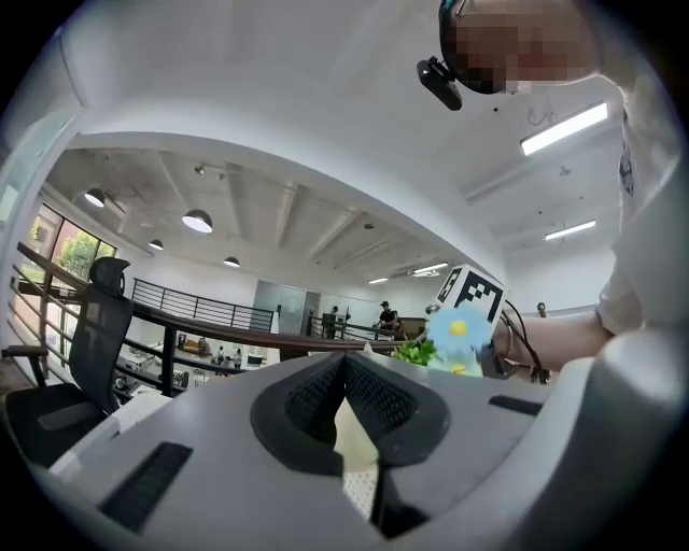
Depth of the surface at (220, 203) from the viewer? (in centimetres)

Around 371.1 centimetres.

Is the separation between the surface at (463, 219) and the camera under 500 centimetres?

yes

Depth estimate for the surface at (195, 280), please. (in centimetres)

Roughly 495.4 centimetres from the viewpoint.

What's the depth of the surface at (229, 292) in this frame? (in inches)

Somewhere near 217.7 inches.

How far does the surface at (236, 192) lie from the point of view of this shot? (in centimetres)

Depth: 350.1 centimetres.

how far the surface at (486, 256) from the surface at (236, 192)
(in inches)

Approximately 229.6 inches.

